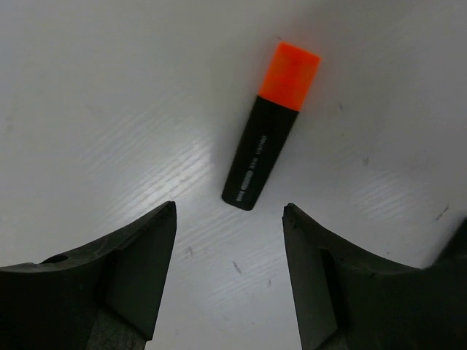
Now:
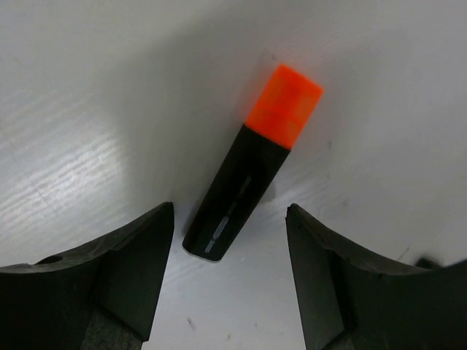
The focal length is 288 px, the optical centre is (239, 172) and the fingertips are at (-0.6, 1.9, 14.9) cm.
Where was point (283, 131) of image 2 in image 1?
[290, 97]
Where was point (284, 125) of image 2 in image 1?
[290, 92]
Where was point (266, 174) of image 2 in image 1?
[281, 134]
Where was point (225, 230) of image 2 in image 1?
[251, 182]
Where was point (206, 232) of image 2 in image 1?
[236, 183]
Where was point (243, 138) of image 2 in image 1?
[258, 105]
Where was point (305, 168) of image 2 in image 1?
[320, 128]
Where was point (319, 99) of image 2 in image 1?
[317, 66]
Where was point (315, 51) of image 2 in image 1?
[314, 27]
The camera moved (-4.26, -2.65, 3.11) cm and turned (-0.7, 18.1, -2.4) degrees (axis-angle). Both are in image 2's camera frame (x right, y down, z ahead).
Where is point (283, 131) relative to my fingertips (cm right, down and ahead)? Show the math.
In image 1: (290, 97)
Lens distortion: small
Without the rotation = (290, 97) rotated by (0.7, -18.1, 2.4) degrees = (201, 94)
Shift in x = 201 - 283 = -82 px
Pixels from centre = 201 - 239 = -38 px
Depth = (focal length * move right - pixels from centre * move ahead) / shift = (288 * (-4.26) - (-38) * 3.11) / (-82) = (-1226.88 - (-118.18)) / (-82) = -1108.7 / (-82) = 13.5 cm
Right of the camera = (x - centre x) * depth / focal length = (283 - 239) * 13.5 / 288 = 2.1 cm
Down from the camera = (y - centre y) * depth / focal length = (131 - 172) * 13.5 / 288 = -1.9 cm
From the fingertips = (right, down, depth) - fingertips = (2.1, -1.9, 13.5) - (-0.6, 1.9, 14.9) = (2.7, -3.8, -1.4) cm
Would the fingertips close on that exact spot? no
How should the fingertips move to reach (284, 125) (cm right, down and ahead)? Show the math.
In image 1: (290, 92)
Lens distortion: small
Without the rotation = (290, 92) rotated by (0.7, -18.1, 2.4) degrees = (202, 89)
Shift in x = 202 - 284 = -82 px
Pixels from centre = 202 - 239 = -37 px
Depth = (focal length * move right - pixels from centre * move ahead) / shift = (288 * (-4.26) - (-37) * 3.11) / (-82) = (-1226.88 - (-115.07)) / (-82) = -1111.81 / (-82) = 13.6 cm
Right of the camera = (x - centre x) * depth / focal length = (284 - 239) * 13.6 / 288 = 2.1 cm
Down from the camera = (y - centre y) * depth / focal length = (125 - 172) * 13.6 / 288 = -2.2 cm
From the fingertips = (right, down, depth) - fingertips = (2.1, -2.2, 13.6) - (-0.6, 1.9, 14.9) = (2.7, -4.1, -1.3) cm
Would the fingertips close on that exact spot? no
